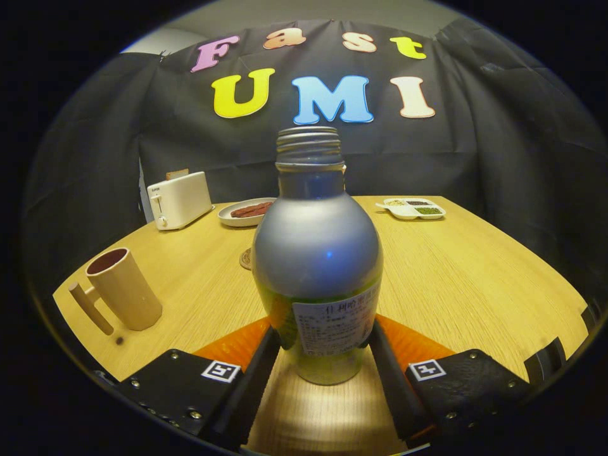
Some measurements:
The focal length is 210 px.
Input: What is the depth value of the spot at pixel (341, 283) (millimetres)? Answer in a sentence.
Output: The spot at pixel (341, 283) sits about 76 mm away.
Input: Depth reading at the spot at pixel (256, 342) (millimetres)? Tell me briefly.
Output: Around 99 mm.
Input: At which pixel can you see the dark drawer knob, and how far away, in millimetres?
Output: This photo doesn't show any dark drawer knob.
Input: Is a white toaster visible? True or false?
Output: true
